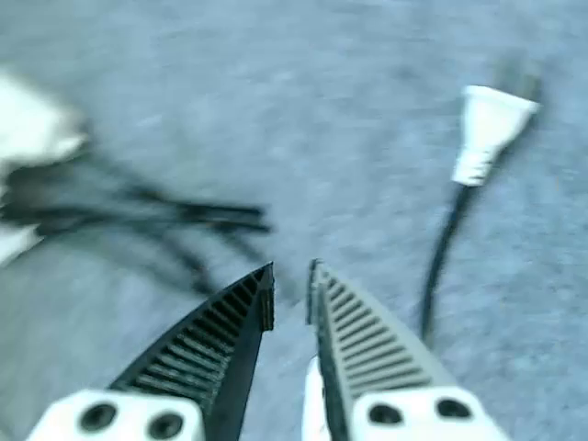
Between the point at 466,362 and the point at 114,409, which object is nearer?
the point at 114,409

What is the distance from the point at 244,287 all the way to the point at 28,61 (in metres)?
0.199

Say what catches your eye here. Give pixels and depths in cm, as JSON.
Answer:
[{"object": "plug", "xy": [490, 130], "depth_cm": 18.4}]

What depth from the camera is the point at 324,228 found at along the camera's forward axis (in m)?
0.209

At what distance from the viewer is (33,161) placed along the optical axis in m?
0.211

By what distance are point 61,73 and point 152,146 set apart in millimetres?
64

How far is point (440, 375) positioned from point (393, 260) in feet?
0.400

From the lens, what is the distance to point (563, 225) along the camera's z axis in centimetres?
18.4

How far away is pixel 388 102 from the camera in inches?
7.49

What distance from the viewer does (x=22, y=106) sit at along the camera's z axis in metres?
0.204

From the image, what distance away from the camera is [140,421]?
0.236ft

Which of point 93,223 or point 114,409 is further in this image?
point 93,223

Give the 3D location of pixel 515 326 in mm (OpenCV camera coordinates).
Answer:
(104, 49, 197)

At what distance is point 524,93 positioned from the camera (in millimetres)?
177

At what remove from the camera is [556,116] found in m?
0.176

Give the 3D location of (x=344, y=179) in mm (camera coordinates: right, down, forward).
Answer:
(23, -21, 202)

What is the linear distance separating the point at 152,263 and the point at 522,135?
0.196m

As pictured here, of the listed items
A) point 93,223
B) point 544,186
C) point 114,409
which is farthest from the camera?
point 93,223
